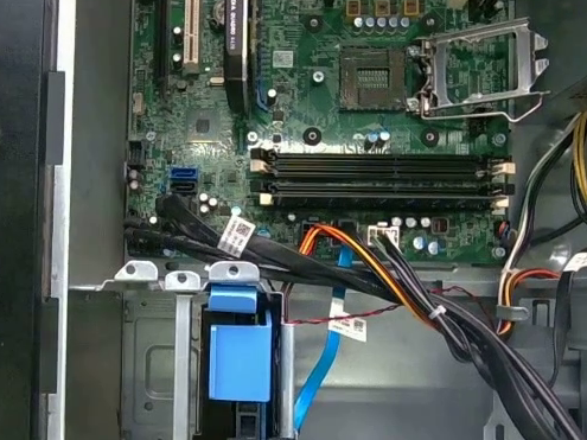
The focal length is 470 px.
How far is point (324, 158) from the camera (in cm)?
30.0
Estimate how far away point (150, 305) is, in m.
0.33
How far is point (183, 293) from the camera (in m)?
0.17
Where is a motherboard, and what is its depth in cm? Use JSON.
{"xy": [274, 113], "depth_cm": 30.8}
